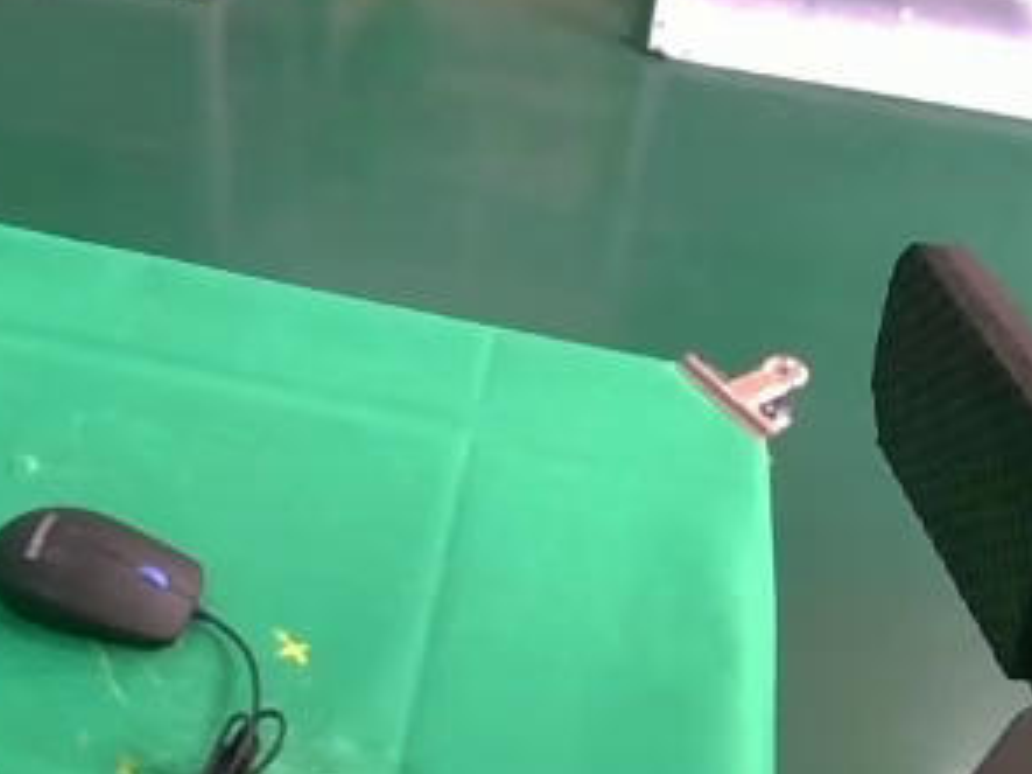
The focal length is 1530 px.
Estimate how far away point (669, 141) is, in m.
2.417
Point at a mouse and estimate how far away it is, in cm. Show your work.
Location: (78, 569)
Opposite edges: (73, 631), (109, 521)
Span in pixels = √((109 − 73)² + (631 − 521)²) = 116 px
True span ≈ 5.3 cm
Depth = focal length × true span ÷ span in pixels = 1530 × 5.3 ÷ 116 = 69.9 cm
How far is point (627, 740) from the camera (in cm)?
68.6
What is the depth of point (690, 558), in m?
0.779
